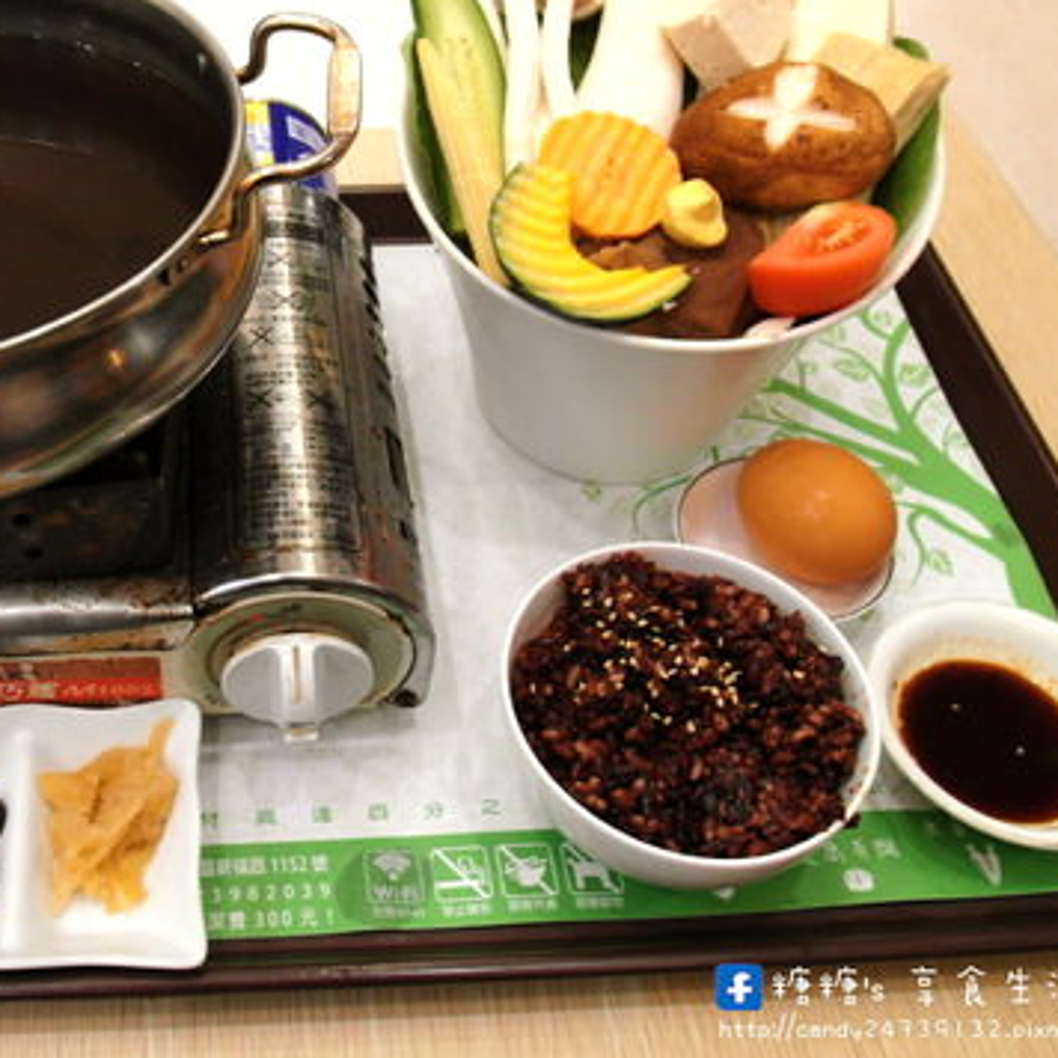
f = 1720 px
The spot at pixel x=52, y=355 and the spot at pixel x=901, y=696: how much farther off is the second one?
A. 4.5 inches B. 7.4 inches
A
What distance is there between the white ceramic bowl at x=616, y=372 and the spot at pixel x=901, y=696?
A. 1.3 inches B. 2.6 inches C. 5.3 inches D. 0.6 inches
C
How far is the white ceramic bowl at x=616, y=372 from where the picture was taken?
A. 11.1 inches B. 5.6 inches C. 21.8 inches D. 42.8 inches
C
Can you measure the spot at pixel x=52, y=768 to the bowl of purple rice at x=687, y=714?
A. 12.8 inches B. 7.5 inches C. 4.4 inches D. 2.6 inches
B
